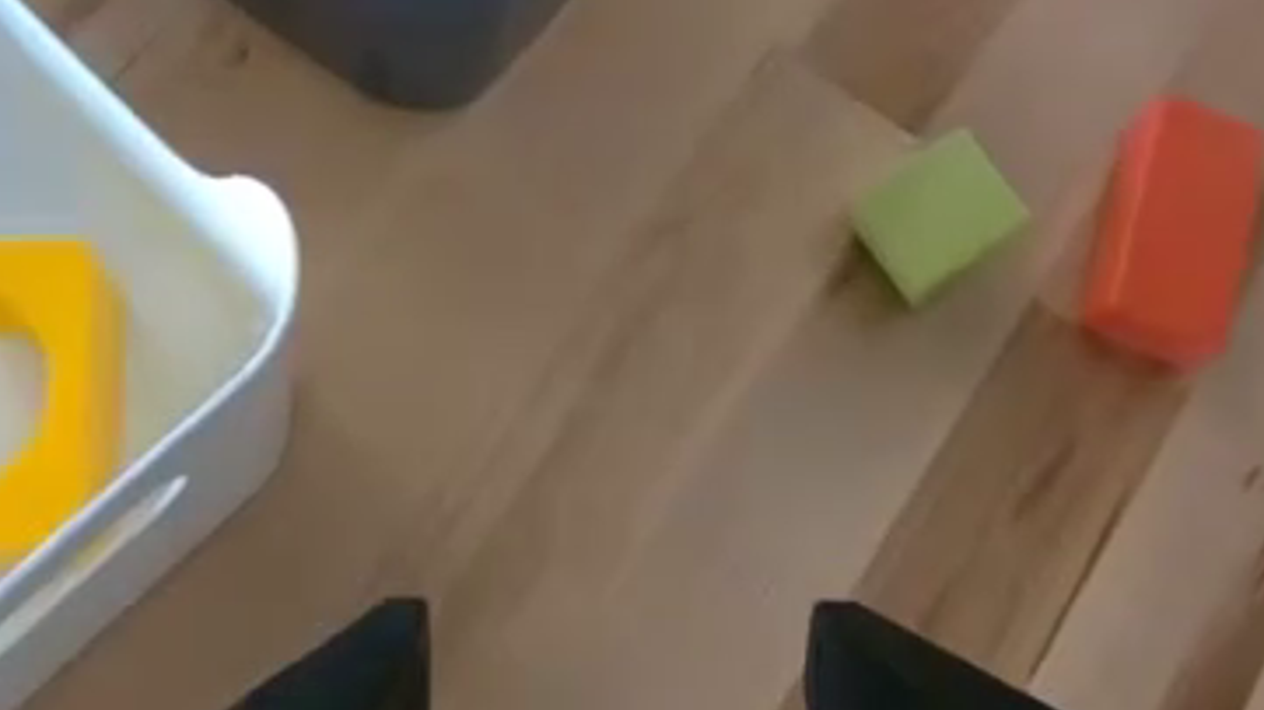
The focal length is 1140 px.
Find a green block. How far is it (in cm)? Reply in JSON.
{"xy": [940, 211], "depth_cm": 26.1}
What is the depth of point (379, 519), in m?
0.248
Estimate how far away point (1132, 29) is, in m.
0.299
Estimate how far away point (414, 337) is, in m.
0.259
